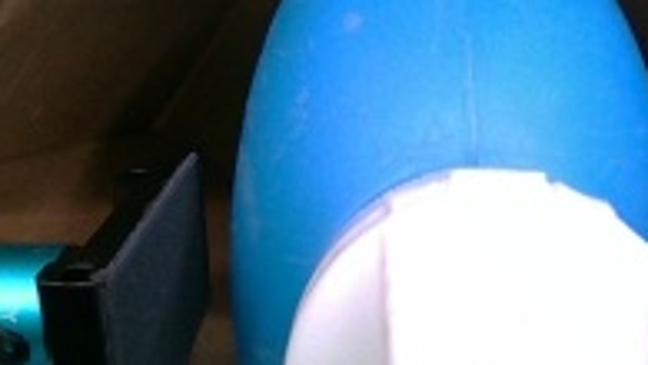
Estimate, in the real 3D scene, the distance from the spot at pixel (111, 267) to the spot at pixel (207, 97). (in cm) 17.9 cm
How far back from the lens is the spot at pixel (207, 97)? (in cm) 24.6 cm
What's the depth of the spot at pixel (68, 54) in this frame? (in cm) 12.8 cm
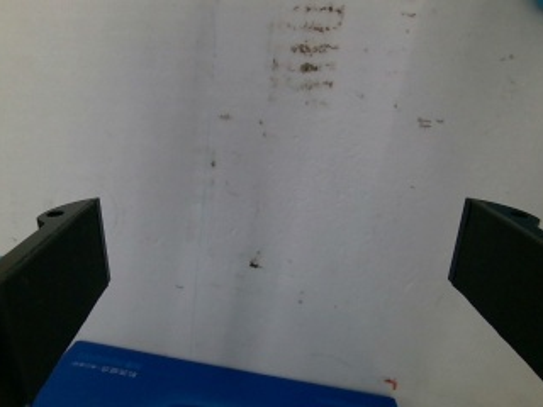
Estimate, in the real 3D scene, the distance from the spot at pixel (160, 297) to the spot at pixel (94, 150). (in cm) 11.5 cm
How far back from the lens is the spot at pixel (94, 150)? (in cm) 24.5 cm
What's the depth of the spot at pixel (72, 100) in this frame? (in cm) 23.8 cm
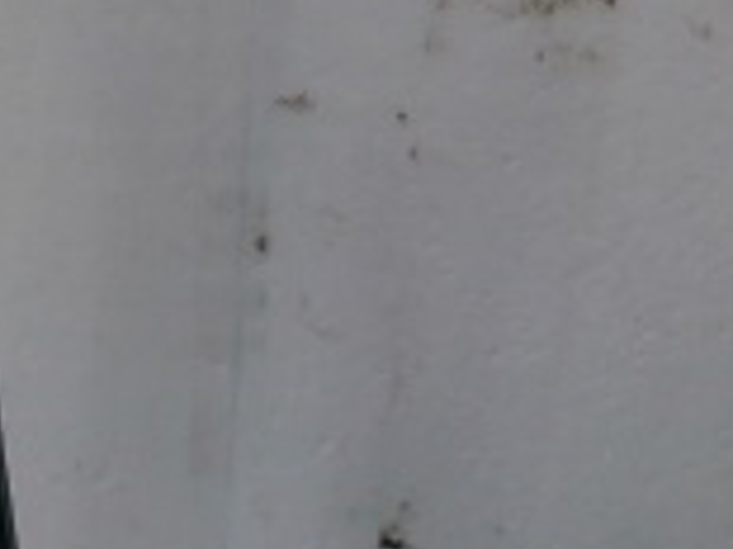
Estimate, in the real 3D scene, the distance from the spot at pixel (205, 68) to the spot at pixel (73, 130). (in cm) 3.3 cm
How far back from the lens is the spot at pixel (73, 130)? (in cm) 23.2 cm
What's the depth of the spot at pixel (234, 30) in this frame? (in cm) 22.5 cm
